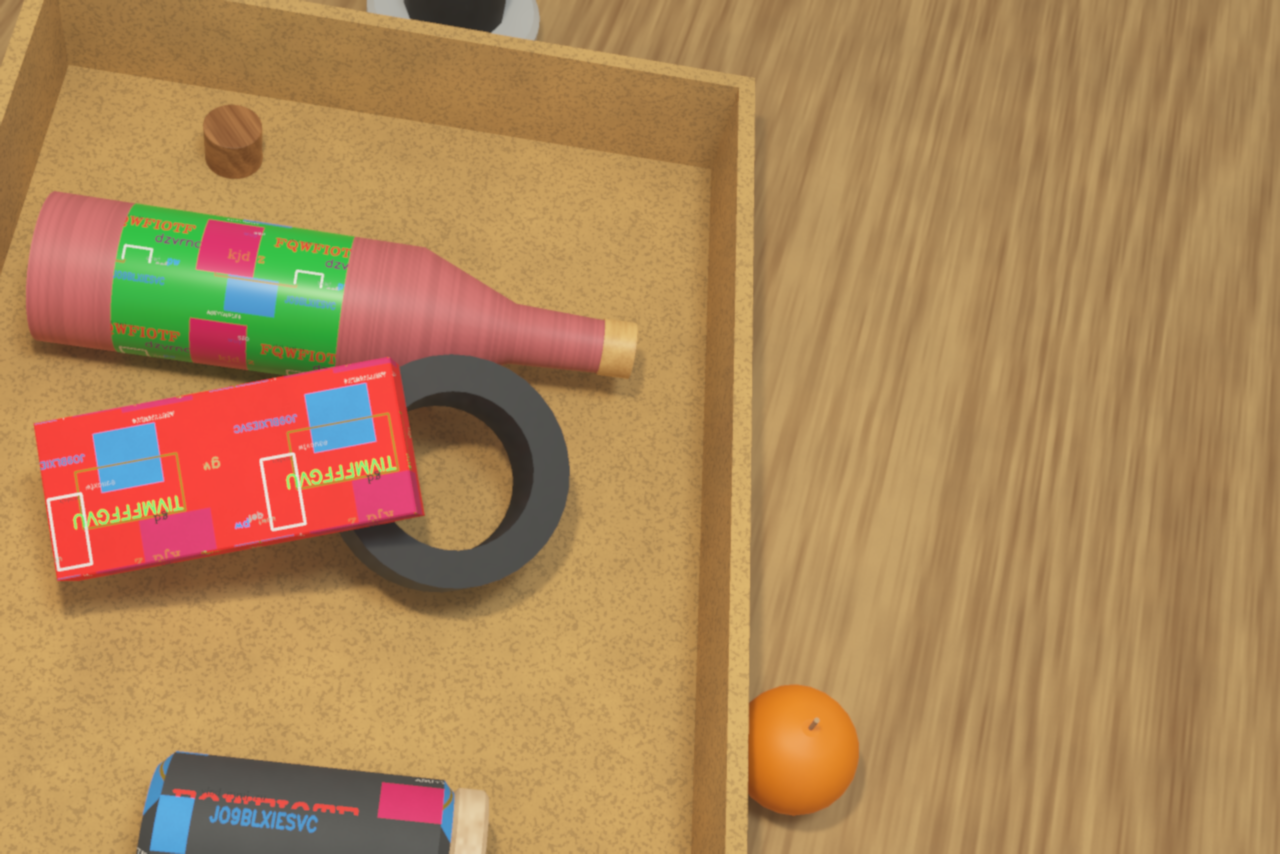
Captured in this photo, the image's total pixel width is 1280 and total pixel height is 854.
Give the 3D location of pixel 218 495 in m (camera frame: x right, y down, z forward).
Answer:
(-0.188, 0.031, 0.716)

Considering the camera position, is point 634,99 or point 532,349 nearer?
point 532,349

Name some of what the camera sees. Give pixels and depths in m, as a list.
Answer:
- box (228, 469): 0.717 m

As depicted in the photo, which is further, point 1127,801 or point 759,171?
point 759,171

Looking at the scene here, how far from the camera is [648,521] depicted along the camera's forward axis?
84.2cm

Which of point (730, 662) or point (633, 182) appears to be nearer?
point (730, 662)

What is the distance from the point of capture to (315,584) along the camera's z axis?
78.9 cm

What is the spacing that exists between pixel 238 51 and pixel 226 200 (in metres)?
0.088

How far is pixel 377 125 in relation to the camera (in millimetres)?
948

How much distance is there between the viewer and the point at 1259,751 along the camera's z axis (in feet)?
2.764

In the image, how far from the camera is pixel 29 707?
731 mm

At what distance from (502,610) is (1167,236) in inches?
20.12

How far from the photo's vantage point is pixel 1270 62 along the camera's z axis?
113.3 centimetres

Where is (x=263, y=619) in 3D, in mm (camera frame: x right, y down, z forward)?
(-182, 93, 774)

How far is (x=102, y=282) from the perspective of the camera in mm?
778

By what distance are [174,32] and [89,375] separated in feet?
0.693

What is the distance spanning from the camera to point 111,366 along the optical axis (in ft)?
2.726

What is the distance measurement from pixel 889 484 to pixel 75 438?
426mm
